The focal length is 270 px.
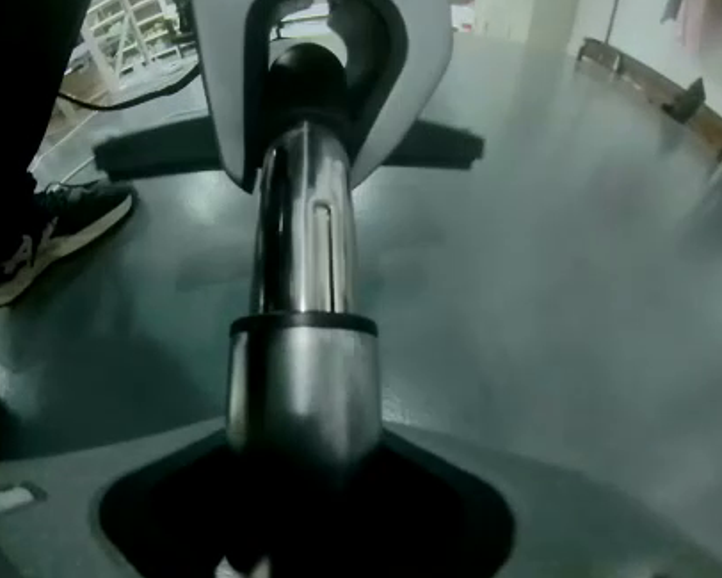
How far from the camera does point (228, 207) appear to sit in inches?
11.84

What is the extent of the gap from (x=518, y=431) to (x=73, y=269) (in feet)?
1.792

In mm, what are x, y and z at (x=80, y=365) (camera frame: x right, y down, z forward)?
(-289, 86, 184)

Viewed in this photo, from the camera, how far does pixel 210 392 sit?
186 mm

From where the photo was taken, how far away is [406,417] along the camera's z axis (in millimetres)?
186

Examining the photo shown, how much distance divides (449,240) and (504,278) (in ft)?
0.212

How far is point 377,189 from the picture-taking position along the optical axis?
0.318 metres

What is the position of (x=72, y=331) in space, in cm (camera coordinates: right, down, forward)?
(-33.3, 5.4, 20.3)

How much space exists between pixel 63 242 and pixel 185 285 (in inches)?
9.86

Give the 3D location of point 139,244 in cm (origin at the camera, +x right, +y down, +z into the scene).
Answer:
(-28.2, -5.8, 27.1)

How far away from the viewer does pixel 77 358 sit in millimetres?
188

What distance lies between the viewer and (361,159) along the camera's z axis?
0.122m

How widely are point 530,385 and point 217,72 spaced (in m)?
0.276

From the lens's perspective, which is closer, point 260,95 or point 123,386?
point 260,95

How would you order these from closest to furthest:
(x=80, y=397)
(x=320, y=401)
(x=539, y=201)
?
(x=320, y=401) → (x=80, y=397) → (x=539, y=201)

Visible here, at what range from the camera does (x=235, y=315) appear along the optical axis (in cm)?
22.1

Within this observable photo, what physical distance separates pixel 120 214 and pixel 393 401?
42.8 centimetres

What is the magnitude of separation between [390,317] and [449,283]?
2.57 inches

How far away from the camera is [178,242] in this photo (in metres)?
0.270

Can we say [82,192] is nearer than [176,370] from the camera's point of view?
No

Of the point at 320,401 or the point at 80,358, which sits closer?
the point at 320,401

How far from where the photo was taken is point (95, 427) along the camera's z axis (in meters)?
0.156

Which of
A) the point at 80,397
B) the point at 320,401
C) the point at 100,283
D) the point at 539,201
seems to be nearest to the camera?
the point at 320,401
